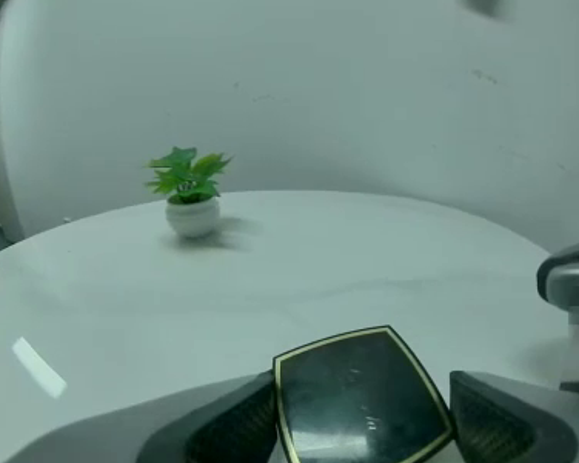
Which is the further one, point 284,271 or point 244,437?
point 284,271

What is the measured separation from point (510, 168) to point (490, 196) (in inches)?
3.45

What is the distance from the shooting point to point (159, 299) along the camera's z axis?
193mm

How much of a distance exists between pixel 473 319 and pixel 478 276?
9.2 centimetres

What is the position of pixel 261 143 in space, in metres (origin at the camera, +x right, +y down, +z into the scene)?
(-0.080, -0.227, 0.616)

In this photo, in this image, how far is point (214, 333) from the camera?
0.528 ft

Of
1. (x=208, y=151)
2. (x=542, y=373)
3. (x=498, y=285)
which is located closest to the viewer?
(x=542, y=373)

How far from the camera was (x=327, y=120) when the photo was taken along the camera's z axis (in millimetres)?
534

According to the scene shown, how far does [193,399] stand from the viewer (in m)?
0.067

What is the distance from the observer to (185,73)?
2.028ft

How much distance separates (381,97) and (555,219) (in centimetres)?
57.2

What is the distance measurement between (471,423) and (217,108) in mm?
748

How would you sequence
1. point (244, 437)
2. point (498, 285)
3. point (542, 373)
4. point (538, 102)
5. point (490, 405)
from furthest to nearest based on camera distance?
1. point (538, 102)
2. point (498, 285)
3. point (542, 373)
4. point (244, 437)
5. point (490, 405)

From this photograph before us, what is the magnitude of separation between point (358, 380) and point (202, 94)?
2.461 ft

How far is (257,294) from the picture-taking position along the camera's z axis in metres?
0.198

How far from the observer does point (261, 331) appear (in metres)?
0.161

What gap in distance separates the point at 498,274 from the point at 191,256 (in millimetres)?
370

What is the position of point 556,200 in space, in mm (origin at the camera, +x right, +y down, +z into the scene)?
(676, -109, 353)

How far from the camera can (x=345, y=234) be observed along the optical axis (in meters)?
0.307

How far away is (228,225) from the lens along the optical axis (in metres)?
0.326

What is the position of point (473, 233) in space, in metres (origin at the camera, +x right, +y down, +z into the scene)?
(0.330, -0.005, 0.337)

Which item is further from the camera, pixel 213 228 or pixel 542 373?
pixel 213 228

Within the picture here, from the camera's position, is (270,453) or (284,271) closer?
(270,453)
